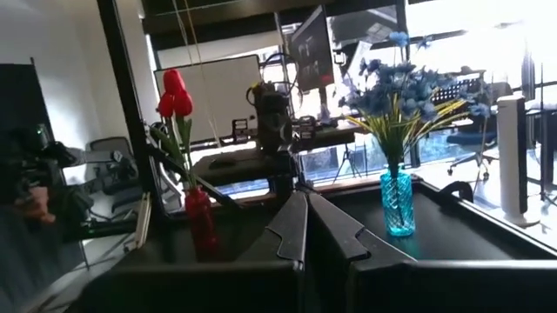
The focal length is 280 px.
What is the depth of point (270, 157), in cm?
74.4
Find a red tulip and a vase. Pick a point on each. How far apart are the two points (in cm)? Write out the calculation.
Red tulip: pixel (183, 98), depth ≈ 51.8 cm
Vase: pixel (397, 204), depth ≈ 52.4 cm
Difference across the image ≈ 44.1 cm
Depth difference = 52.4 − 51.8 = 0.6 cm
Straight-line distance = √(difference across the image² + depth difference²) = √(44.1² + 0.6²) = 44.1 cm
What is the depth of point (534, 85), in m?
3.158
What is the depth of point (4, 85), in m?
2.002
